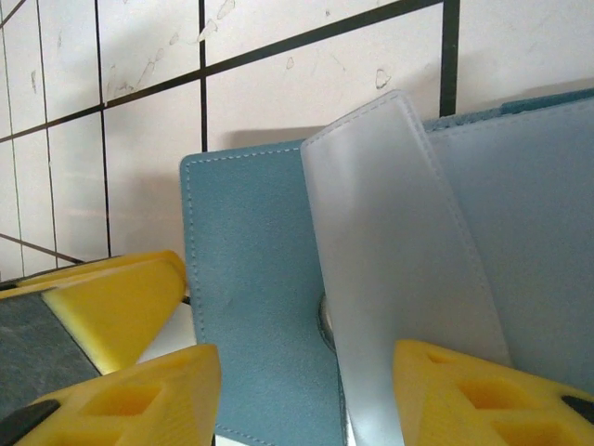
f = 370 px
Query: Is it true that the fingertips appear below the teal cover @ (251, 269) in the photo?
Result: yes
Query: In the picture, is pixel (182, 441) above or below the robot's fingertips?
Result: below
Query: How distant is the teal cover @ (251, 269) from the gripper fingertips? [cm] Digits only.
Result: 3.5
